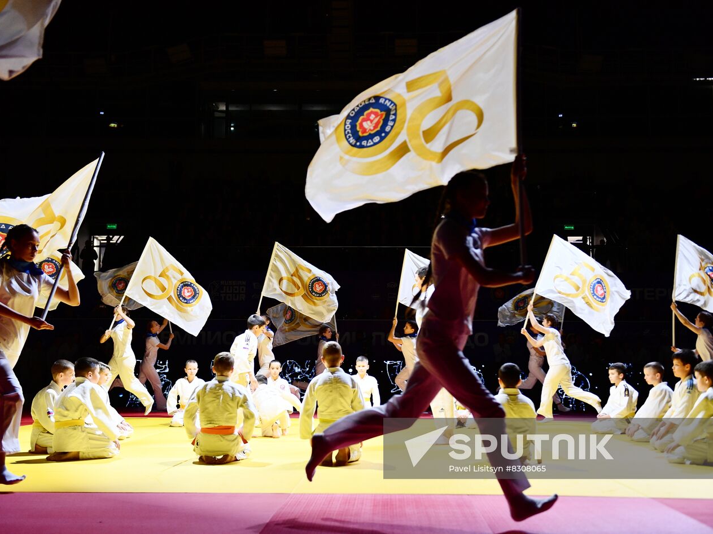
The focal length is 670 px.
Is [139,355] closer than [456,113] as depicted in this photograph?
No

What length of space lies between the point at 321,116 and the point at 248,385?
1187cm

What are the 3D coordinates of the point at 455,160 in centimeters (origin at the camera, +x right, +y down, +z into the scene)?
(68, -72, 455)

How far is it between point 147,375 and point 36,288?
866 centimetres

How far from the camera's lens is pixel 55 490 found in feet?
16.0

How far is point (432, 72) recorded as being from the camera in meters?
4.81

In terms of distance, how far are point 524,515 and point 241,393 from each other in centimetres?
394

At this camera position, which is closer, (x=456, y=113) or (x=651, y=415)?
(x=456, y=113)

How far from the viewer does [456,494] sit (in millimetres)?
4814

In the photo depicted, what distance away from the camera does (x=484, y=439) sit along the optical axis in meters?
3.65

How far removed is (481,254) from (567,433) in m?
6.88

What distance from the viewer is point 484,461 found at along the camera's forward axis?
6515 mm

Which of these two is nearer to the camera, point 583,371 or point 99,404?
point 99,404

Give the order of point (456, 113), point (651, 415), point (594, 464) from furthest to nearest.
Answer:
point (651, 415), point (594, 464), point (456, 113)

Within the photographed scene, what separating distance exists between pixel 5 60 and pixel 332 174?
2.26m

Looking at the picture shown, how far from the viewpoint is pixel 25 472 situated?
5.92 meters

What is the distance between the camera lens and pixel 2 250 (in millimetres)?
5334

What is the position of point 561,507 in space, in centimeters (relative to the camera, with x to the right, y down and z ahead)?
(134, 157, 435)

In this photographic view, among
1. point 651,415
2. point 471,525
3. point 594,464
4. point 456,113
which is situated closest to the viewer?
point 471,525

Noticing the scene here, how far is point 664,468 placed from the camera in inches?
251

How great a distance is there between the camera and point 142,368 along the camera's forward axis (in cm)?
1347

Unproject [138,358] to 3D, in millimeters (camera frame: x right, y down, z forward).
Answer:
(-4754, 2001, 14490)

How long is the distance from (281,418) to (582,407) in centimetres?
794
